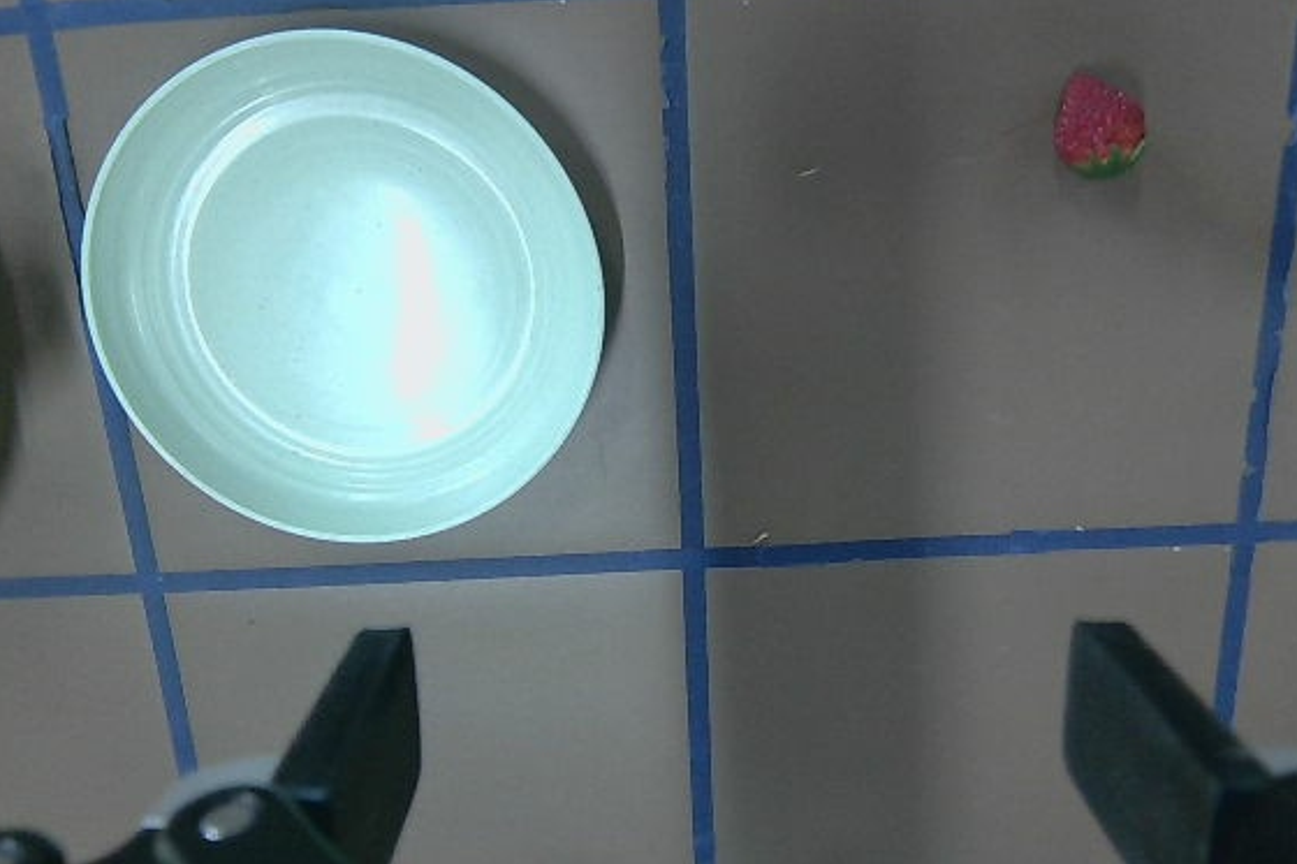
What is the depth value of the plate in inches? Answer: 16.9
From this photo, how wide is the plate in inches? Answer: 7.7
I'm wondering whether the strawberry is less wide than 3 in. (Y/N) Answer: Y.
